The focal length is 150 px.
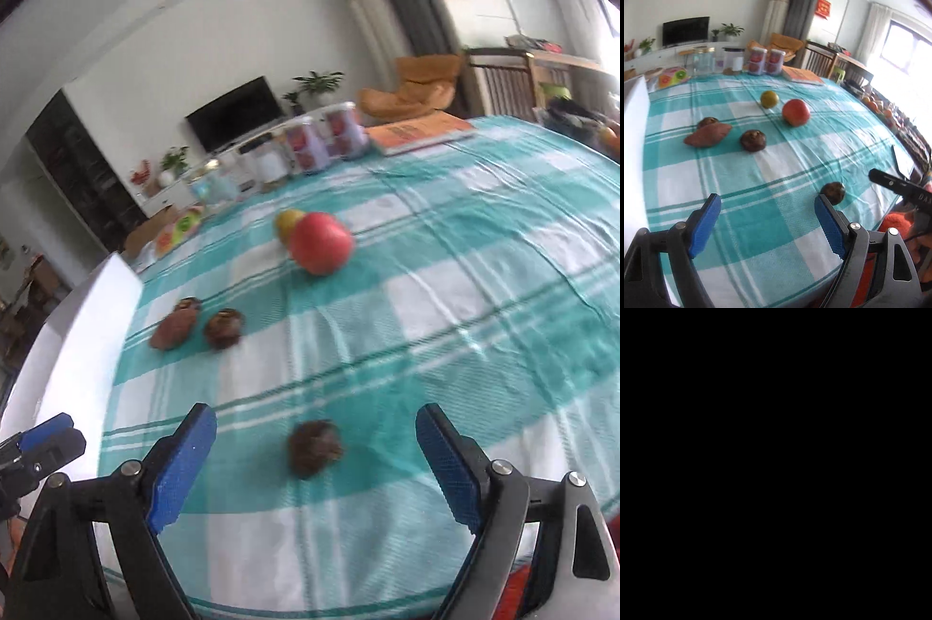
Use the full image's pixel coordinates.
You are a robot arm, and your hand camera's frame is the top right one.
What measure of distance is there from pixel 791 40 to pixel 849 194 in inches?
99.44

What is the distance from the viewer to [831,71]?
1823 millimetres

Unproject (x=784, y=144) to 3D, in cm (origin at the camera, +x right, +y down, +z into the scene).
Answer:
(1.3, -1.9, 29.4)

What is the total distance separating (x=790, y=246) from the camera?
6.59 inches

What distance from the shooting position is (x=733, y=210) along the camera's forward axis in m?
0.184

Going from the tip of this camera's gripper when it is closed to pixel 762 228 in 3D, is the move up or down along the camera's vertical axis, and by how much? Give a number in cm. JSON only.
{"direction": "down", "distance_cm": 6.2}

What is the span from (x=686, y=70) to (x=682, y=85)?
7.3cm

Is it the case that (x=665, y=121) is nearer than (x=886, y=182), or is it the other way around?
(x=886, y=182)

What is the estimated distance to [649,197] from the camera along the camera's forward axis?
149 mm

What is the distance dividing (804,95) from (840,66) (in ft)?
9.388

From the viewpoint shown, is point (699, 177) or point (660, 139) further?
point (660, 139)

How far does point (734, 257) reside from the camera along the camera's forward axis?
14.1 centimetres

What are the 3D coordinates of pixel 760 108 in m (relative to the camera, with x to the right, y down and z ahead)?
(-0.043, -0.116, 0.364)

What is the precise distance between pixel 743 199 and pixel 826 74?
227.1cm

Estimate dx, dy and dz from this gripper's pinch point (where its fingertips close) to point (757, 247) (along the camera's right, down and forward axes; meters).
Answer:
(-0.014, 0.082, 0.028)

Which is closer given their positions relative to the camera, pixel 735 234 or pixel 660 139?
pixel 735 234

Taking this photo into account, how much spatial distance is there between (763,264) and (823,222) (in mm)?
110

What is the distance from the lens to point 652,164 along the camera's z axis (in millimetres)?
185

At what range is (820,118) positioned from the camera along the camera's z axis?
413 millimetres

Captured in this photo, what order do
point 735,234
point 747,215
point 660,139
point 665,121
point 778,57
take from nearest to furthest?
1. point 735,234
2. point 747,215
3. point 660,139
4. point 665,121
5. point 778,57

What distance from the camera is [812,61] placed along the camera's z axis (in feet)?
6.757

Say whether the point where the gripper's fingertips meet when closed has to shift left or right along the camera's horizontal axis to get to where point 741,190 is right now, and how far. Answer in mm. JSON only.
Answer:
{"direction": "left", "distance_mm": 43}

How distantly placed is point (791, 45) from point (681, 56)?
1.889 meters

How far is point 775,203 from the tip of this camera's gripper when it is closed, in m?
0.085

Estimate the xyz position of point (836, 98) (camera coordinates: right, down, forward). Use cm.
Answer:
(26.5, -24.6, 58.3)

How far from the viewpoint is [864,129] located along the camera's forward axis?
1.511ft

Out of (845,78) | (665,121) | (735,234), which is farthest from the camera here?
(845,78)
